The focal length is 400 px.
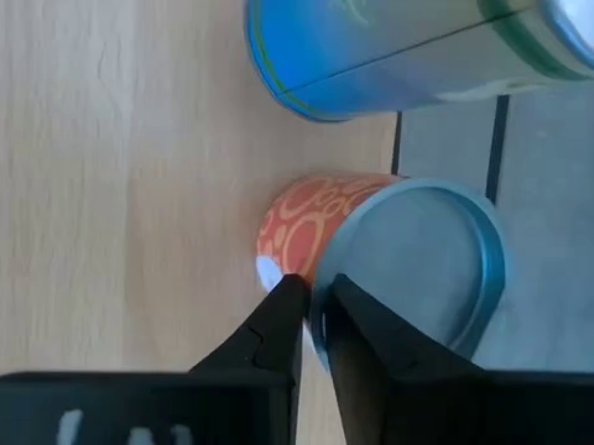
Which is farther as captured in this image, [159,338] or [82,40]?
[159,338]

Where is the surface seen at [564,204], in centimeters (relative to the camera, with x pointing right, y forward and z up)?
(97.5, 152.2, 6.5)

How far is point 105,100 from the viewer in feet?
0.397

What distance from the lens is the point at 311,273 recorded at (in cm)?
10.4

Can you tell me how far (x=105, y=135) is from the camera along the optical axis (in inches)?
4.81

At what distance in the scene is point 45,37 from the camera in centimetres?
11.1

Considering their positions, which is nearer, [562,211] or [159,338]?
[159,338]

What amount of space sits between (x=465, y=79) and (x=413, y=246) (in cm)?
5.4

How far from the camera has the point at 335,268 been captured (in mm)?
103

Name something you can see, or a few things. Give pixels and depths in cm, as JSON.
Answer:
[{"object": "orange-red can", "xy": [300, 229], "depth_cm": 12.2}, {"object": "blue can", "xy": [392, 56], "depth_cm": 9.5}]

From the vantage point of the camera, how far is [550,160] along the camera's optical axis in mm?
1449

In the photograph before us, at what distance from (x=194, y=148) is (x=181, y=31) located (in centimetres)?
3.8

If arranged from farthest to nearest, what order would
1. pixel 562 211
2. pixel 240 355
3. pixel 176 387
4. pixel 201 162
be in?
pixel 562 211
pixel 201 162
pixel 240 355
pixel 176 387

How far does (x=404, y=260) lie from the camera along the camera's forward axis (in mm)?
128

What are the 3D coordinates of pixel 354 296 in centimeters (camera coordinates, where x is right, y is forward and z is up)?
(1.3, 9.1, -1.6)

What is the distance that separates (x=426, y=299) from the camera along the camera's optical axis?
0.433ft

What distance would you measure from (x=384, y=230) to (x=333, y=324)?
39 mm

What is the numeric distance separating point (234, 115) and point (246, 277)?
0.198 feet
